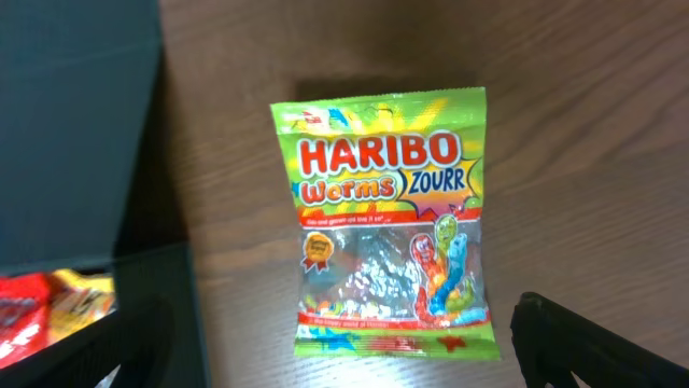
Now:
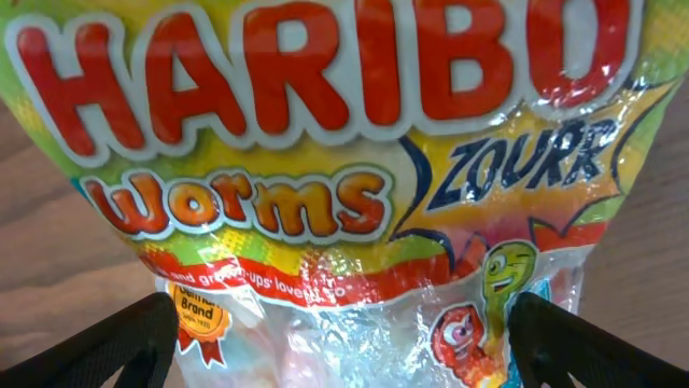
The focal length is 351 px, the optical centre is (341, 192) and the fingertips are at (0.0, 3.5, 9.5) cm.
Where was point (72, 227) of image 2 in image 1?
[269, 219]
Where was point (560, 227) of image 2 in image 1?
[460, 208]
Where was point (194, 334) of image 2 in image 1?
[314, 260]
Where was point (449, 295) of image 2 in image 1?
[418, 228]
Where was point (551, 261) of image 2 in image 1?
[463, 227]
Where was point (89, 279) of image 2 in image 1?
[265, 246]
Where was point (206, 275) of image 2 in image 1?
[332, 220]
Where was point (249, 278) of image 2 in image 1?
[347, 220]
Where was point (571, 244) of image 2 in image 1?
[467, 218]
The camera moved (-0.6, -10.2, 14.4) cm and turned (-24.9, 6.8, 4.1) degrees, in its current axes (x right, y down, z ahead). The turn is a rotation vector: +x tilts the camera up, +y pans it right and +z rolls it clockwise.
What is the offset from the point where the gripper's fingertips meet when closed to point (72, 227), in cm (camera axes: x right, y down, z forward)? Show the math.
Match in image 1: (269, 219)
Lens distortion: small
With the camera's turn undone = (269, 219) rotated by (24.9, -6.8, -4.1) degrees = (214, 66)
Disparity in y = 66 - 227 = -161 px
Pixels from centre = 66 - 192 = -126 px
Depth = (focal length * move down - pixels from centre * move ahead) / disparity = (351 * (-10.2) - (-126) * 14.4) / (-161) = (-3580.2 - (-1814.4)) / (-161) = -1765.8 / (-161) = 11.0 cm
Right of the camera = (x - centre x) * depth / focal length = (72 - 341) * 11.0 / 351 = -8.4 cm
Down from the camera = (y - centre y) * depth / focal length = (227 - 192) * 11.0 / 351 = 1.1 cm
Offset = (right, down, depth) - fingertips = (-8.4, 1.1, 11.0) - (0.0, 3.5, 9.5) = (-8.4, -2.4, 1.5) cm
Is that point where the fingertips would close? no
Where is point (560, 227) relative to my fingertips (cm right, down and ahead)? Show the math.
Match in image 1: (460, 208)
Lens distortion: small
With the camera's turn undone = (460, 208) rotated by (24.9, -6.8, -4.1) degrees = (418, 42)
Disparity in y = 42 - 227 = -185 px
Pixels from centre = 42 - 192 = -150 px
Depth = (focal length * move down - pixels from centre * move ahead) / disparity = (351 * (-10.2) - (-150) * 14.4) / (-185) = (-3580.2 - (-2160)) / (-185) = -1420.2 / (-185) = 7.7 cm
Right of the camera = (x - centre x) * depth / focal length = (560 - 341) * 7.7 / 351 = 4.8 cm
Down from the camera = (y - centre y) * depth / focal length = (227 - 192) * 7.7 / 351 = 0.8 cm
Offset = (right, down, depth) - fingertips = (4.8, 0.8, 7.7) - (0.0, 3.5, 9.5) = (4.8, -2.7, -1.8) cm
Is that point where the fingertips would close? no
